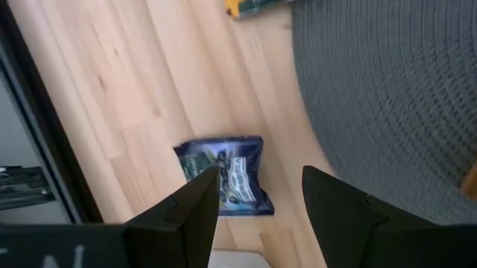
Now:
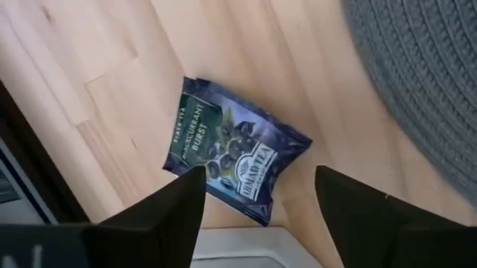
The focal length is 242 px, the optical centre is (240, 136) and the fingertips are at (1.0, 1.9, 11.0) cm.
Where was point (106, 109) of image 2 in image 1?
[134, 150]
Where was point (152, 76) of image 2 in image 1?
[169, 131]
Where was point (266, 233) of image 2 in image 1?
[244, 257]
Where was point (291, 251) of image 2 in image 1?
out of view
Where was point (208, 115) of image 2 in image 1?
[199, 161]
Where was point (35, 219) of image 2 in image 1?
[64, 219]
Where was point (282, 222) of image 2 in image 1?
[258, 249]
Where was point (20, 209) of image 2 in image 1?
[54, 210]
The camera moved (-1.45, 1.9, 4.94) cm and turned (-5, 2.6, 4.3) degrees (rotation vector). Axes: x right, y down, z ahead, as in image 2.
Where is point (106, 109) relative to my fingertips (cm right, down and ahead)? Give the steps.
Match in image 1: (134, 150)
Lens distortion: small
Corrected for the turn = (134, 150) rotated by (5, -2.6, -4.3) degrees = (122, 137)
Shift in y = 137 - 109 = 28 px
Pixels from centre = 137 - 136 = 1 px
Depth = (focal length × move down - pixels from centre × move ahead) / shift = (242 × 1.9 - 1 × 4.94) / 28 = (459.8 - 4.94) / 28 = 454.86 / 28 = 16.2 cm
Right of the camera = (x - centre x) × depth / focal length = (106 - 240) × 16.2 / 242 = -9.0 cm
Down from the camera = (y - centre y) × depth / focal length = (109 - 136) × 16.2 / 242 = -1.8 cm
Offset = (right, down, depth) - fingertips = (-9.0, -1.8, 16.2) - (1.0, 1.9, 11.0) = (-10.0, -3.7, 5.2) cm
Would closing now pinch that exact spot? no
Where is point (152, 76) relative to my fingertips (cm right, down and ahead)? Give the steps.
Match in image 1: (169, 131)
Lens distortion: small
Corrected for the turn = (169, 131) rotated by (5, -2.6, -4.3) degrees = (156, 115)
Shift in y = 115 - 76 = 39 px
Pixels from centre = 115 - 136 = -21 px
Depth = (focal length × move down - pixels from centre × move ahead) / shift = (242 × 1.9 - (-21) × 4.94) / 39 = (459.8 - (-103.74)) / 39 = 563.54 / 39 = 14.4 cm
Right of the camera = (x - centre x) × depth / focal length = (152 - 240) × 14.4 / 242 = -5.2 cm
Down from the camera = (y - centre y) × depth / focal length = (76 - 136) × 14.4 / 242 = -3.6 cm
Offset = (right, down, depth) - fingertips = (-5.2, -3.6, 14.4) - (1.0, 1.9, 11.0) = (-6.2, -5.5, 3.4) cm
Would closing now pinch that exact spot? no
